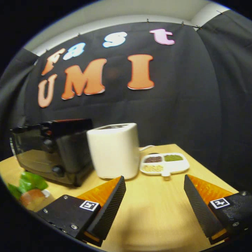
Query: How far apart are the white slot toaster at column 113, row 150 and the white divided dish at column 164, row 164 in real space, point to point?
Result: 14.7 cm.
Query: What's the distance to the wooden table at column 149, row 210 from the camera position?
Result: 14.2 cm.
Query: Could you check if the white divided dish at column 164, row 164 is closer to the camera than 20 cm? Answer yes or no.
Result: No.
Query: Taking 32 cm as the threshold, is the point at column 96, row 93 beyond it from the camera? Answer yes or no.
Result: Yes.
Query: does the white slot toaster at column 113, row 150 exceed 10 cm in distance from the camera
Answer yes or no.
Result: Yes.
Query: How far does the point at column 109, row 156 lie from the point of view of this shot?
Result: 27.5 cm.
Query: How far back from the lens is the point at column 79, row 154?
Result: 28.7 cm.
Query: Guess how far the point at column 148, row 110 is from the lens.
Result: 65.7 cm.
